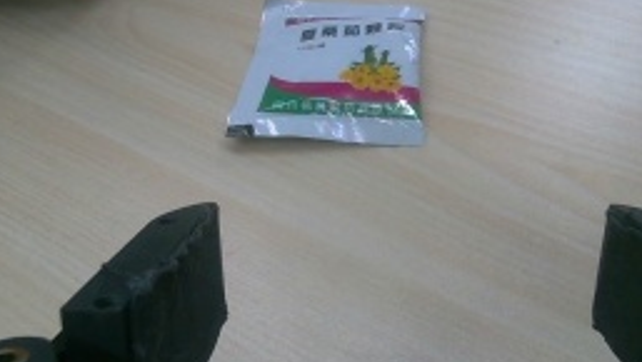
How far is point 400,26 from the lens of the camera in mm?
219

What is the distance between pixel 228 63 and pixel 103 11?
0.079 metres

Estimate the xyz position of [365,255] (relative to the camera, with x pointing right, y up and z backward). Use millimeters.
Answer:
(14, -23, -164)

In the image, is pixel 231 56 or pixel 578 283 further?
pixel 231 56

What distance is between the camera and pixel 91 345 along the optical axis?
2.62 inches

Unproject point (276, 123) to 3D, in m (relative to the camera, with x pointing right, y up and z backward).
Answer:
(-0.015, 0.020, -0.192)

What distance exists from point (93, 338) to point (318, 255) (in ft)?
0.337

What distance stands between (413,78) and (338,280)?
84mm

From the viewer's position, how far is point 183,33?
0.806ft

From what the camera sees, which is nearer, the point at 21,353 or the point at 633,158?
the point at 21,353

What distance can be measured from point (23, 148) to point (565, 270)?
194 millimetres

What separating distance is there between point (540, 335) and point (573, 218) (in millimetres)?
42

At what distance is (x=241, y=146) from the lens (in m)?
0.198

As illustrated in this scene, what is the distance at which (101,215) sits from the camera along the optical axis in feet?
0.604

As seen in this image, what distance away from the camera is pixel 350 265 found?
162 millimetres

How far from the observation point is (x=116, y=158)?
0.658 ft

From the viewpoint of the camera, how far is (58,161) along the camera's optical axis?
202mm

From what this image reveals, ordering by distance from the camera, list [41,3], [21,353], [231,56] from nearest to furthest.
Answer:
[21,353], [231,56], [41,3]

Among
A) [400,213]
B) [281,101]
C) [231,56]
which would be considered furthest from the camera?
[231,56]

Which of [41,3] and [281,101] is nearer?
[281,101]

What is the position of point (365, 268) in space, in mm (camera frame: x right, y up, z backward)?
(14, -26, -161)

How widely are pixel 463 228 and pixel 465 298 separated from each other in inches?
0.95

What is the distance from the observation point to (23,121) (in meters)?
0.219
